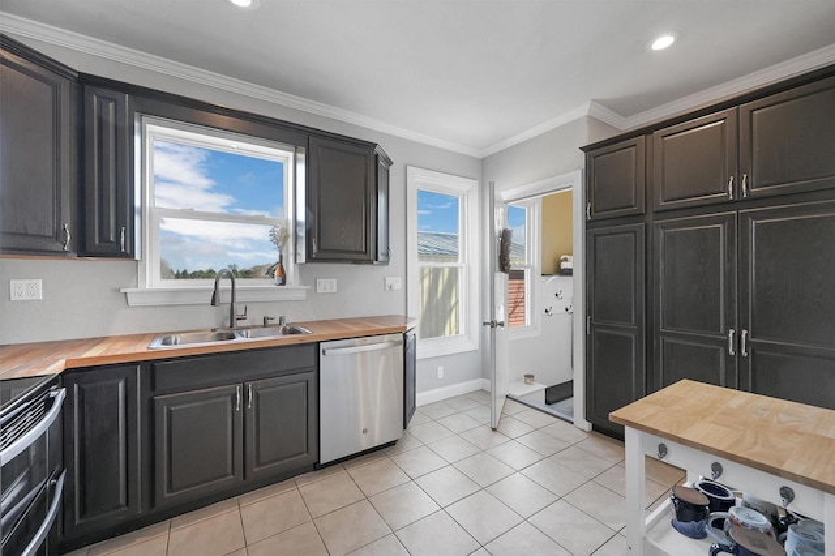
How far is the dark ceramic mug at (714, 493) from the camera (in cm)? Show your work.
Opposite edges: (704, 478), (726, 512)
True span ≈ 15.8 cm
Span in the image = √((726 − 704)² + (512 − 478)²) = 40 px
Focal length ≈ 350 px
Distance = focal length × true span / span in the image = 350 × 15.8 / 40 = 138.2 cm
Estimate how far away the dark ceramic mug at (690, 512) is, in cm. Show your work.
Opposite edges: (690, 487), (690, 538)
True span ≈ 18.9 cm
Span in the image = 538 − 487 = 51 px
Distance = focal length × true span / span in the image = 350 × 18.9 / 51 = 129.7 cm
